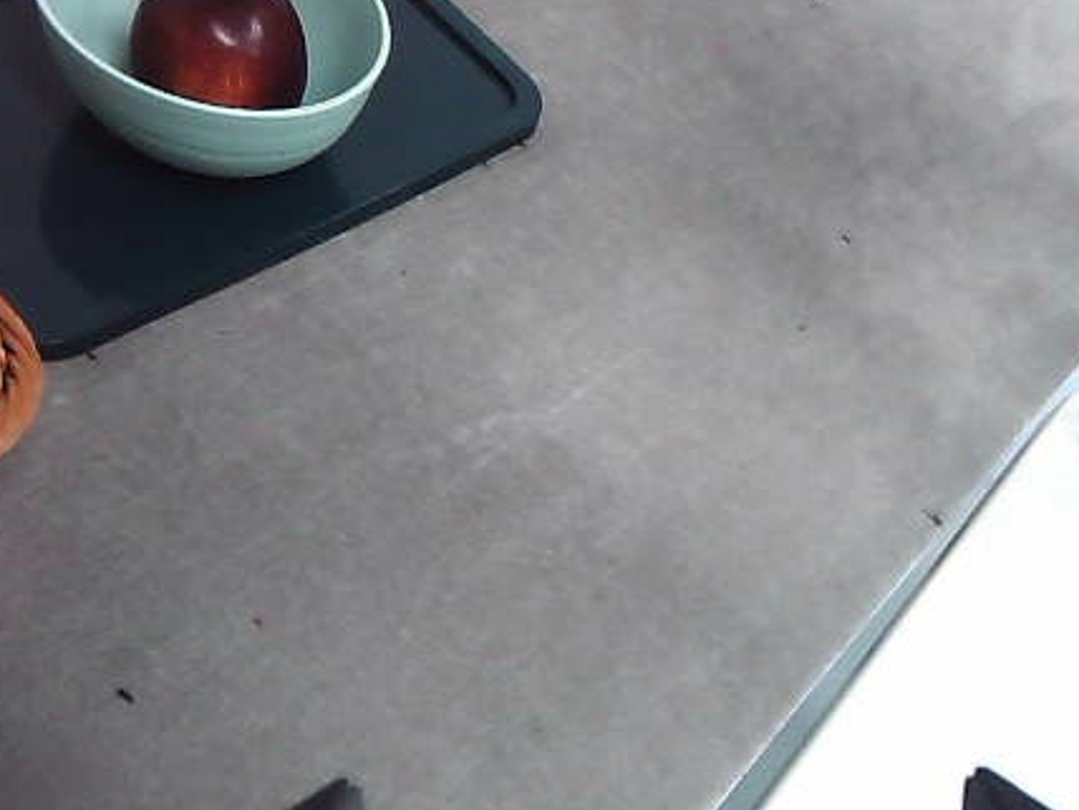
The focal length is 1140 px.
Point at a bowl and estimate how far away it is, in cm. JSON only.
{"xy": [349, 64], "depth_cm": 44.7}
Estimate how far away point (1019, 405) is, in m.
0.557
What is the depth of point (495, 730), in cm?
37.2
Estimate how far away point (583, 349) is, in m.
0.470
